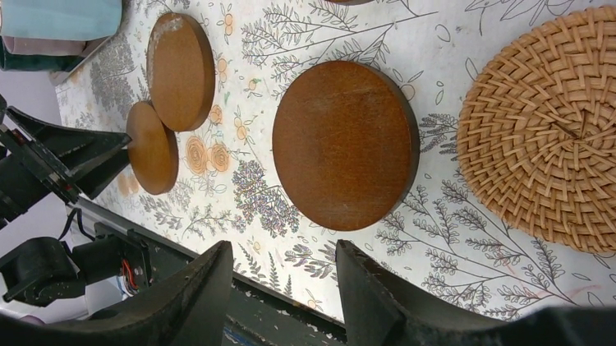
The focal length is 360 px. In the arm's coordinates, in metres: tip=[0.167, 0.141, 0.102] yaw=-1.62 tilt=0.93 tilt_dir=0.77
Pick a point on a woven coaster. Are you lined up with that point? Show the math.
Woven coaster: pixel (544, 131)
Going straight down, the gripper lands at: (390, 200)
Gap right in the picture ≈ 0.069 m
Gap up in the picture ≈ 0.044 m
Picture right, in the arm's axes = (cos(yaw), sin(yaw)) = (cos(-1.62), sin(-1.62)) = (-0.049, -0.999)
Picture up, in the arm's axes = (-sin(yaw), cos(yaw)) = (0.999, -0.049)
Move = gap right × picture right + gap up × picture up = 0.069 × (-0.049, -0.999) + 0.044 × (0.999, -0.049) = (0.041, -0.071) m
Goal = tip + move = (0.167, 0.141) + (0.041, -0.071) = (0.208, 0.070) m
Distance to move = √(0.041² + (-0.071)²) = 0.082 m
Lined up (within 0.02 m)? 0.082 ≥ 0.02, so no
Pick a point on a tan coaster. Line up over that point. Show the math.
Tan coaster: pixel (347, 147)
Going straight down, the gripper lands at: (390, 200)
Gap right in the picture ≈ -0.031 m
Gap up in the picture ≈ 0.028 m
Picture right, in the arm's axes = (cos(yaw), sin(yaw)) = (cos(-1.62), sin(-1.62)) = (-0.049, -0.999)
Picture up, in the arm's axes = (-sin(yaw), cos(yaw)) = (0.999, -0.049)
Move = gap right × picture right + gap up × picture up = -0.031 × (-0.049, -0.999) + 0.028 × (0.999, -0.049) = (0.029, 0.030) m
Goal = tip + move = (0.167, 0.141) + (0.029, 0.030) = (0.196, 0.171) m
Distance to move = √(0.029² + 0.030²) = 0.042 m
Already lined up (within 0.02 m)? 0.042 ≥ 0.02, so no
